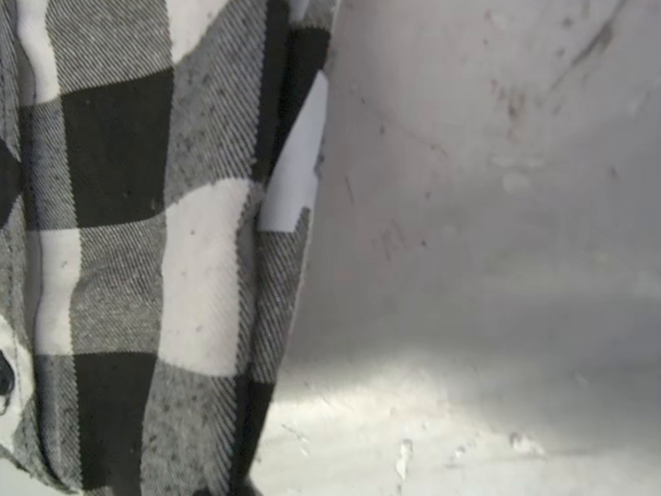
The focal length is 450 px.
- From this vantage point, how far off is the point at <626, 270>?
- Maybe 12.2 cm.
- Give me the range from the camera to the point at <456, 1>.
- 12.4 cm or so.
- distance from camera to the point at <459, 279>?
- Somewhere near 13.4 cm.
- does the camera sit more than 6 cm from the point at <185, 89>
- yes
